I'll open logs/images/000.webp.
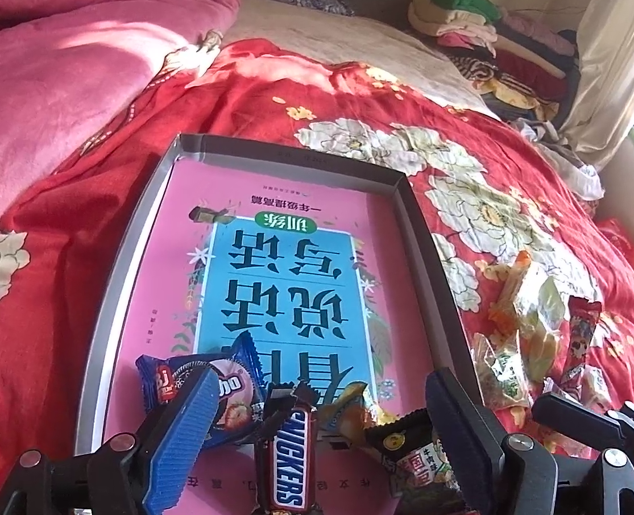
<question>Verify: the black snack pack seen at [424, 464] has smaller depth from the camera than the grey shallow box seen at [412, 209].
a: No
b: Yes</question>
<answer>b</answer>
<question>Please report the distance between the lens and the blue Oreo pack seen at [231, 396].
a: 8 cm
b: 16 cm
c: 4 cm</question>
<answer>b</answer>
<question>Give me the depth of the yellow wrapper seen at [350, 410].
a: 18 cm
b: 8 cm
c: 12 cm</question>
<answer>a</answer>
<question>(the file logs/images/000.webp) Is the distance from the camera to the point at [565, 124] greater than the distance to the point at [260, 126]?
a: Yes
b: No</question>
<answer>a</answer>
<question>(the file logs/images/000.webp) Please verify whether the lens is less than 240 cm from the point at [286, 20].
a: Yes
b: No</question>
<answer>a</answer>
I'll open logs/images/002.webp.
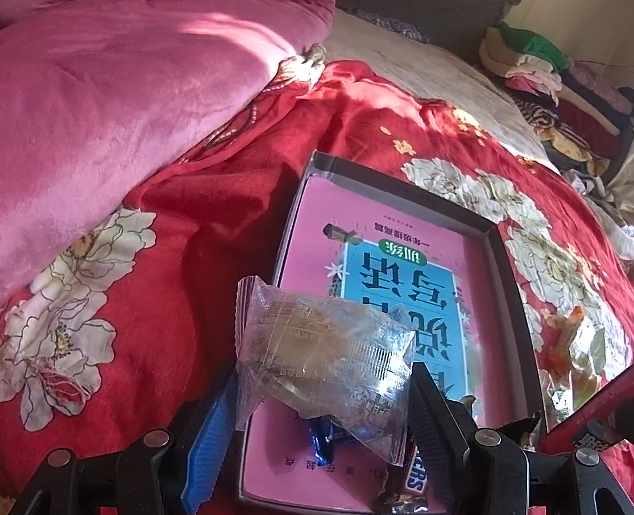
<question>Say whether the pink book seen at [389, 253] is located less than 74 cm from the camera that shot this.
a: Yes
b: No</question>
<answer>a</answer>
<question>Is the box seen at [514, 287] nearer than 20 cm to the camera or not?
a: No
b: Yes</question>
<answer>a</answer>
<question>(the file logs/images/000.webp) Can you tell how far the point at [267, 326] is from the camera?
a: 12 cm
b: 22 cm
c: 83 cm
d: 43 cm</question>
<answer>b</answer>
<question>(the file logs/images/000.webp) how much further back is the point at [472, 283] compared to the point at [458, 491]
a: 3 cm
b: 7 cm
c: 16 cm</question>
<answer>c</answer>
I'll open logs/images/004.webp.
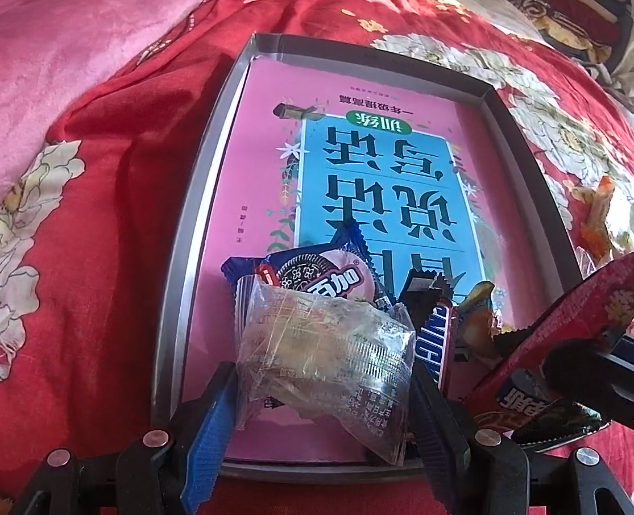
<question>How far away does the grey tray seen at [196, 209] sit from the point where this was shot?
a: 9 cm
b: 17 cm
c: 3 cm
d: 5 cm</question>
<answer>b</answer>
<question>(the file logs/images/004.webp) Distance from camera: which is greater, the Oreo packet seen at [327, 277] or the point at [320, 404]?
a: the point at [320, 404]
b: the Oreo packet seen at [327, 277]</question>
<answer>b</answer>
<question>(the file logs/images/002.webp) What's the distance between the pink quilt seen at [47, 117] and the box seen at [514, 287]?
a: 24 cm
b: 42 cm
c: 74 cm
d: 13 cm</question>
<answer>b</answer>
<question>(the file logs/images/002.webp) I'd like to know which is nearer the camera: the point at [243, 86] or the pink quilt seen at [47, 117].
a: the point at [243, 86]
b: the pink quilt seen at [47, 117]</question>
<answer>b</answer>
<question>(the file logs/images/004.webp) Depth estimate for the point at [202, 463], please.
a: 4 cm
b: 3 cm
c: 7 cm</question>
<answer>c</answer>
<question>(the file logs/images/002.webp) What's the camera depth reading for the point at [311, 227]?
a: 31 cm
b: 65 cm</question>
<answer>a</answer>
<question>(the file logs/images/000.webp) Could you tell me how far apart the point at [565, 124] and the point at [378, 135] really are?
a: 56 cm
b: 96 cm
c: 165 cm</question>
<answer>c</answer>
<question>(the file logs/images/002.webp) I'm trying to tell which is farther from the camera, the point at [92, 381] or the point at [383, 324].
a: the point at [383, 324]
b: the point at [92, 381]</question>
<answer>b</answer>
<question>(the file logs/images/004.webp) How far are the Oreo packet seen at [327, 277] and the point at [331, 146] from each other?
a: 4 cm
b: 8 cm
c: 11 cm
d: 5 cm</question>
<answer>c</answer>
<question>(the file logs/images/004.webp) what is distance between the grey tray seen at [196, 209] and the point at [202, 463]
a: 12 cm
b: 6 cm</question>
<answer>a</answer>
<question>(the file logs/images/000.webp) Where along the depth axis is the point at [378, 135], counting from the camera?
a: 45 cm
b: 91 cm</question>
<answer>a</answer>
